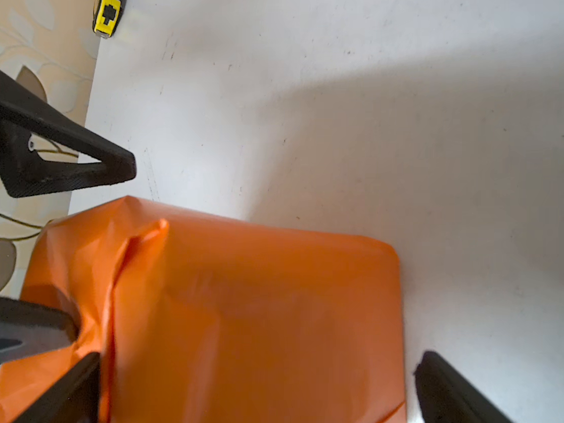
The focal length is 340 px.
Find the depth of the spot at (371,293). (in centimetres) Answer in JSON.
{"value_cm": 15.4}

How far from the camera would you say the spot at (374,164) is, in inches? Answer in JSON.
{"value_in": 7.6}

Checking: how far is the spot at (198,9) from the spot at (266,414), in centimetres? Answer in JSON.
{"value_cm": 36.7}

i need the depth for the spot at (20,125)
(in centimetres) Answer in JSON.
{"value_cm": 16.6}

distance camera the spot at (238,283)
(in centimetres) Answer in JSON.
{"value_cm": 10.9}

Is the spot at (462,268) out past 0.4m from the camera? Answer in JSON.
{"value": false}

